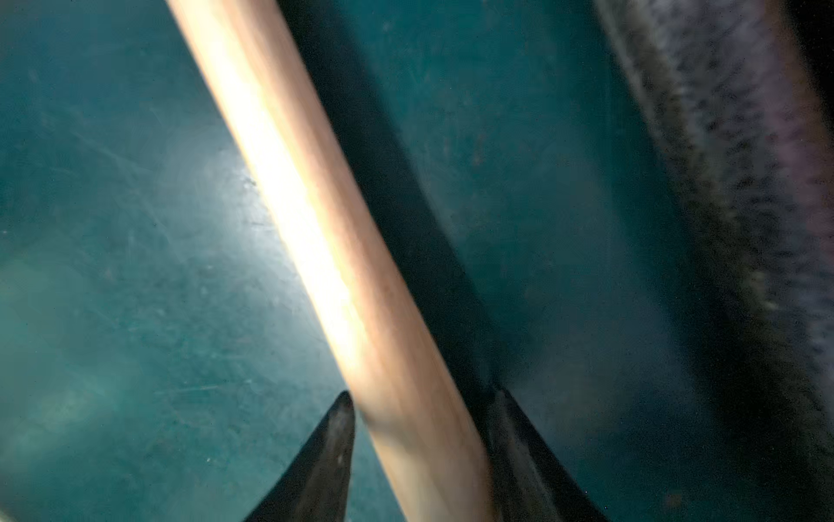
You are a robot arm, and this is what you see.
What left-right and up-down translation of the end effector aligns it with the wooden handle at 406,397, leaving depth alone? Roughly is fine. Reply in plain English.
In the plane at right angles to the fingers, the tool must move to align with the wooden handle at 406,397 by 1 centimetre left and 2 centimetres up.

